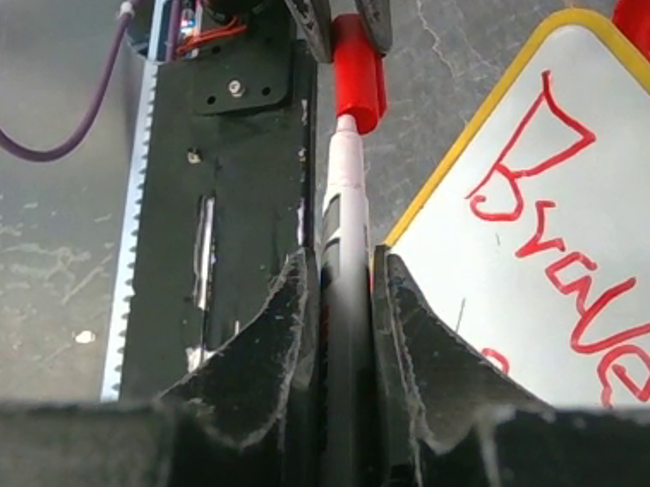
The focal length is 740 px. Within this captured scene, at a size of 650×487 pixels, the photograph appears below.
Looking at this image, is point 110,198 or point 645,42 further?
point 110,198

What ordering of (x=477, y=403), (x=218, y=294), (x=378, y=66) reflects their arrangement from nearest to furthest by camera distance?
(x=477, y=403) < (x=378, y=66) < (x=218, y=294)

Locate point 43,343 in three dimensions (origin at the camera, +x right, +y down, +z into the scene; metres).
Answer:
(-0.179, 0.063, 0.489)

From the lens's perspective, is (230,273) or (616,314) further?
(230,273)

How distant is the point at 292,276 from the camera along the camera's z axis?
0.423 feet

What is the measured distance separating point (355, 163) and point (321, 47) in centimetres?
4.4

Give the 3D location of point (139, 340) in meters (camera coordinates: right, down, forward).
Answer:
(-0.112, 0.058, 0.465)

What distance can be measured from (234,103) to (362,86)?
12.35 inches

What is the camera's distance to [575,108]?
0.862 ft

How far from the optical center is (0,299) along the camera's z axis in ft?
1.683

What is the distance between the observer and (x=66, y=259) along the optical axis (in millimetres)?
505

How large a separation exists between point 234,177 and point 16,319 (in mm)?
174

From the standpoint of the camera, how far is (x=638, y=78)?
24.0 cm

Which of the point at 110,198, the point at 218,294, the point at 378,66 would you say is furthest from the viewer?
the point at 110,198

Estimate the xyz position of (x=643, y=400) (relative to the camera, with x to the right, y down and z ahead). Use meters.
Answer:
(0.111, 0.054, 0.257)

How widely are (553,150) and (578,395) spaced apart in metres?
0.093

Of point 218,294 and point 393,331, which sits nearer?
point 393,331

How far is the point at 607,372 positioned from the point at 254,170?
27.1 cm

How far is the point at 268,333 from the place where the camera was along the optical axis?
102mm

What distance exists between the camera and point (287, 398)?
3.11 inches

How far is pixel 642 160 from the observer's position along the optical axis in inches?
9.62

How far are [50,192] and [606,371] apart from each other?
0.402 metres

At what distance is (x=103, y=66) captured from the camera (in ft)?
1.812
